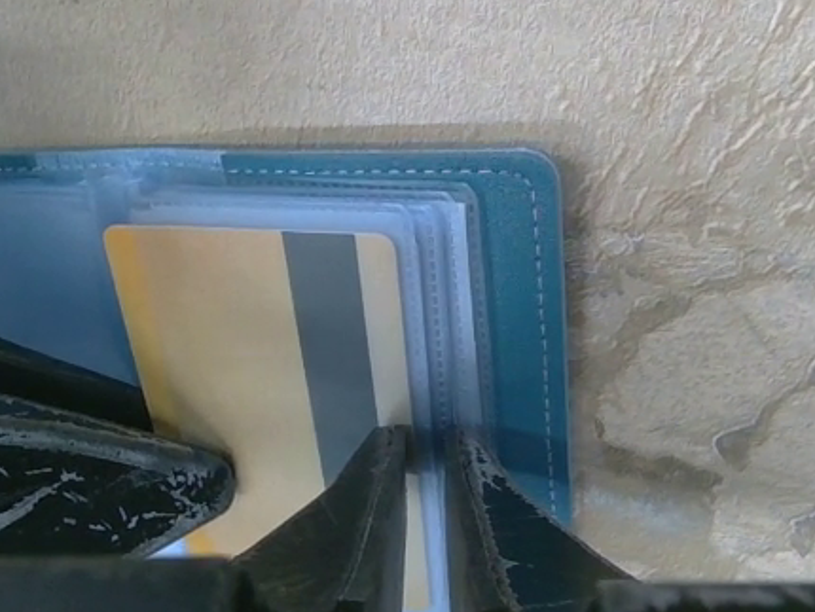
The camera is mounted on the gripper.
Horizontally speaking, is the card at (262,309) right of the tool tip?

no

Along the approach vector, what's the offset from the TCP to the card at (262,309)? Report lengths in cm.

2

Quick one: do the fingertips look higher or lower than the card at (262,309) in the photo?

lower

